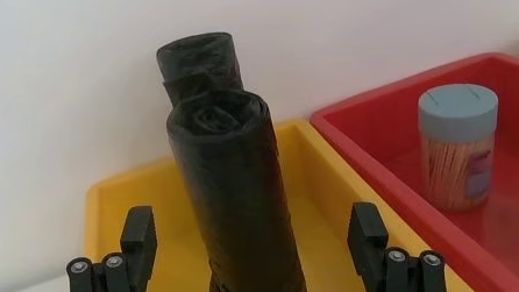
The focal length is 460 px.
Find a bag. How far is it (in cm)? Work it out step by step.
Position in the image: (242, 198)
Edge pixels: (197, 215), (286, 197)
Span in the image = sqrt((286 - 197)^2 + (215 - 197)^2) = 91 px
Real span: about 3.9 cm
Depth = focal length * real span / span in the image = 460 * 3.9 / 91 = 19.7 cm
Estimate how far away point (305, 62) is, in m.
0.362
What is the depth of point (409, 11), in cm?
37.4
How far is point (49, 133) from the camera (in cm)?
32.6
